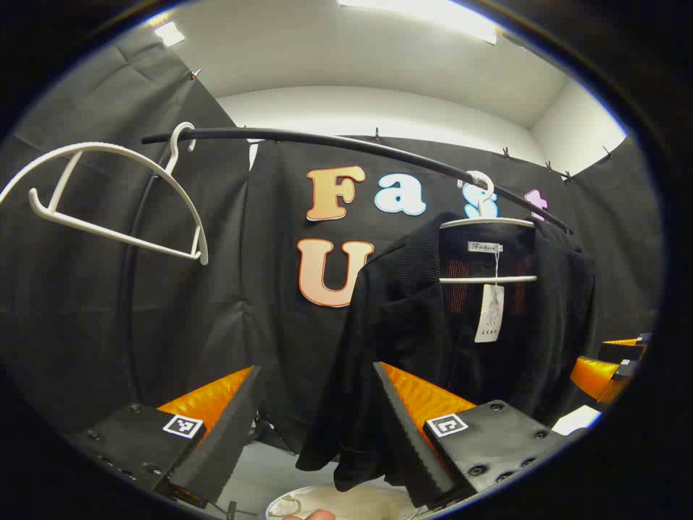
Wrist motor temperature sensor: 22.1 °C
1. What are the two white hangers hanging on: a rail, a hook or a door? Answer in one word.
Rail
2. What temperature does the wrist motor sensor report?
The wrist motor sensor reports 22.1 °C.
3. distance camera the curved black rail @ (x=362, y=148)
Roughly is fine. Write numbers in words.
two hundred eighty-eight millimetres
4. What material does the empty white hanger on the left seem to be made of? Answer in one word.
Plastic
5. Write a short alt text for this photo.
A fisheye view past a gripper's two jaws shows a dark garment and an empty hanger on a rail, with colorful letters on the backdrop behind.
